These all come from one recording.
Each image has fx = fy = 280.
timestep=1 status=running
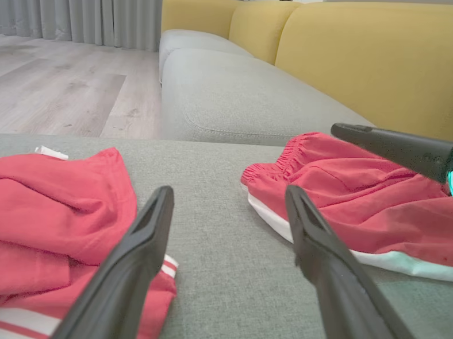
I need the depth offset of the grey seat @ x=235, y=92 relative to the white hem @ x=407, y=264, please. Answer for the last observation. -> 20.3 inches
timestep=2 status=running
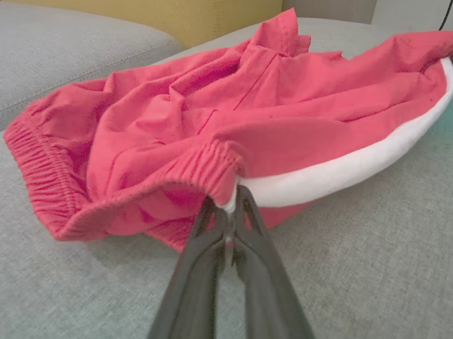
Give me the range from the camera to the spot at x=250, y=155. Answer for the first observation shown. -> 15.6 inches
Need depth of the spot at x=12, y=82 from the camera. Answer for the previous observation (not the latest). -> 65.1 inches
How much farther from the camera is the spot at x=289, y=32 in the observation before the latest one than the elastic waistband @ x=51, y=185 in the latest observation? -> 51.5 inches
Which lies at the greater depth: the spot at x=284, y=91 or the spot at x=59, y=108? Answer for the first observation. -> the spot at x=59, y=108
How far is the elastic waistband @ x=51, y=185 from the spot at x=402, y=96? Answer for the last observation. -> 9.4 inches
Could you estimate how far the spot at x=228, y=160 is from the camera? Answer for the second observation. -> 4.2 inches
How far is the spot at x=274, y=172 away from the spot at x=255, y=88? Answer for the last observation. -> 4.1 inches
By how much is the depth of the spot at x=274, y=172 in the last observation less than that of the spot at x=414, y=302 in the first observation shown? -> 2.7 inches
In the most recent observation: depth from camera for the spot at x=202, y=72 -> 8.9 inches
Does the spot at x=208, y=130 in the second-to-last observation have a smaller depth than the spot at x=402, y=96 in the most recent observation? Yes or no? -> no
